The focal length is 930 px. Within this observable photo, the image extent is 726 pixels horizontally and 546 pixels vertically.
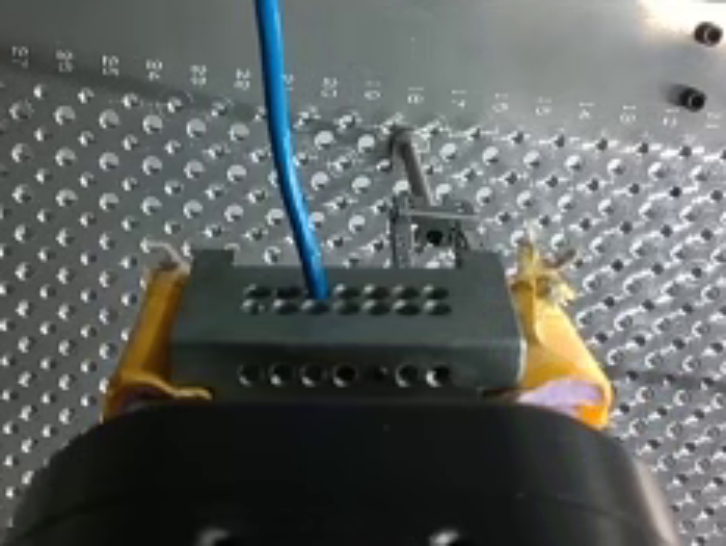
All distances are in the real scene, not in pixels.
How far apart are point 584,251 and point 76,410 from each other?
0.273m

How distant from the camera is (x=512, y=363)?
0.115 metres

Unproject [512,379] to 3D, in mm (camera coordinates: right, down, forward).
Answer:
(18, 13, 115)

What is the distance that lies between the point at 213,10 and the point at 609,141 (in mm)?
193

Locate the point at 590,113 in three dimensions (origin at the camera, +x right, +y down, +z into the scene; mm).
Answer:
(106, -74, 437)

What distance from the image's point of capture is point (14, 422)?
1.604 feet

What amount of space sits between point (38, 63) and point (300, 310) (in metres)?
0.343

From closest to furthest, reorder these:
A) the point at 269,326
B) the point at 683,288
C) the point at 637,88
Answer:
the point at 269,326 → the point at 637,88 → the point at 683,288

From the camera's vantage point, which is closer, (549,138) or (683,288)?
(549,138)

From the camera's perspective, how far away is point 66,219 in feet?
1.462

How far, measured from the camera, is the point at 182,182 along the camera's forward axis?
0.441m

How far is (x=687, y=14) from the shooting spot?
1.378 feet

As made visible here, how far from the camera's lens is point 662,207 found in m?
0.456

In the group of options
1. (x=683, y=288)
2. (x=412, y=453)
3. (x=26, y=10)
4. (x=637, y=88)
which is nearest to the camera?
(x=412, y=453)

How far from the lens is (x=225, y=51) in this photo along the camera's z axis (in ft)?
1.369

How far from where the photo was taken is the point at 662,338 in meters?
0.485

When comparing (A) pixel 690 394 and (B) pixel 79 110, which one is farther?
(A) pixel 690 394

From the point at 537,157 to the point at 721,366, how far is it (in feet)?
0.506

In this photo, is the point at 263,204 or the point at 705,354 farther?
the point at 705,354

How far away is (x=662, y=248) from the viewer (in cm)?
46.5

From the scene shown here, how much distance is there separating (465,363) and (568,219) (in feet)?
1.167

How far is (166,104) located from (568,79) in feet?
0.609

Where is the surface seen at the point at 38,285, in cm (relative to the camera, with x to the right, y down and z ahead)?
(-16.0, 0.6, 45.9)
